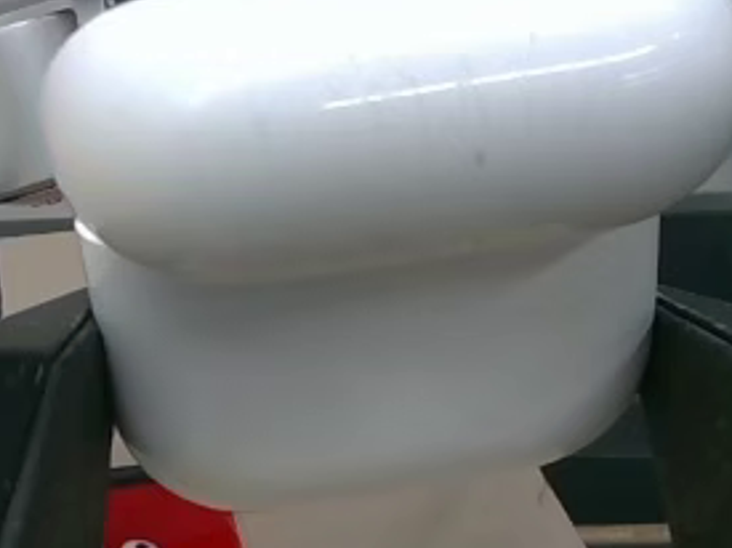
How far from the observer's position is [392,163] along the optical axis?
0.239 ft

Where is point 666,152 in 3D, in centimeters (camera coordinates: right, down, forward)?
(2.1, -0.9, 7.6)

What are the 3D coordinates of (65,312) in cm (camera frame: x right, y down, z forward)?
(-2.7, 0.3, 9.3)

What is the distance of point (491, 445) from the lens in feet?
0.314

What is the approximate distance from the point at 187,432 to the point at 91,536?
0.012 metres

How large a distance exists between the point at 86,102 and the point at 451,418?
43mm

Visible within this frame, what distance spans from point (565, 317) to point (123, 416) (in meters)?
0.040

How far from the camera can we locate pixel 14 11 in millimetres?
276

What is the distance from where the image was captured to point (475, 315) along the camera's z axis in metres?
0.090

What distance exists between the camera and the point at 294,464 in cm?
9.4

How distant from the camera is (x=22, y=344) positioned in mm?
85

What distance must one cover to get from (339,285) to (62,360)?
23 mm

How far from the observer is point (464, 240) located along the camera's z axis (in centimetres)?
8.0

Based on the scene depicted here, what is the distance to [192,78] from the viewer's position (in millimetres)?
71

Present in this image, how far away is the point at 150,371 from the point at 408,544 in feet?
0.942

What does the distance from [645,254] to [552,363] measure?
0.040ft

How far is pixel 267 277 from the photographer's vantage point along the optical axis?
8.1cm

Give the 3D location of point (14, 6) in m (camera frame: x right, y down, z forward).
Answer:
(-0.097, -0.074, 0.283)

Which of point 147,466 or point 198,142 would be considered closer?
point 198,142
